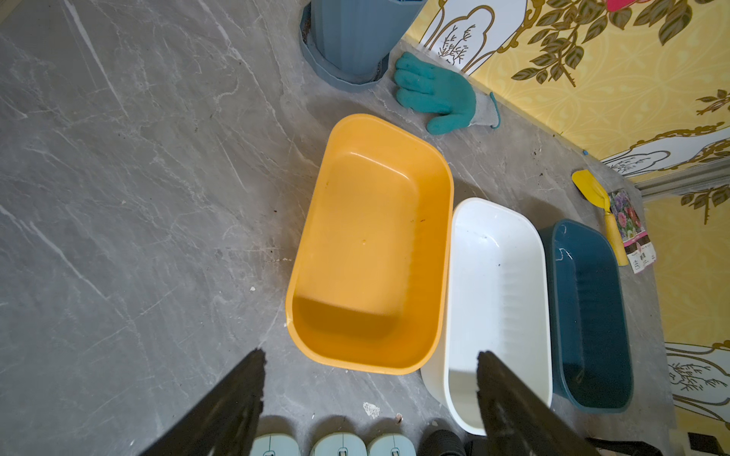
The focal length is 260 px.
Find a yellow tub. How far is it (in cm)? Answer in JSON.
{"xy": [366, 292], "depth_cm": 30.9}
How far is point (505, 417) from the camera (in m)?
0.07
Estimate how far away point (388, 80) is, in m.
0.40
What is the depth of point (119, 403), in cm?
20.9
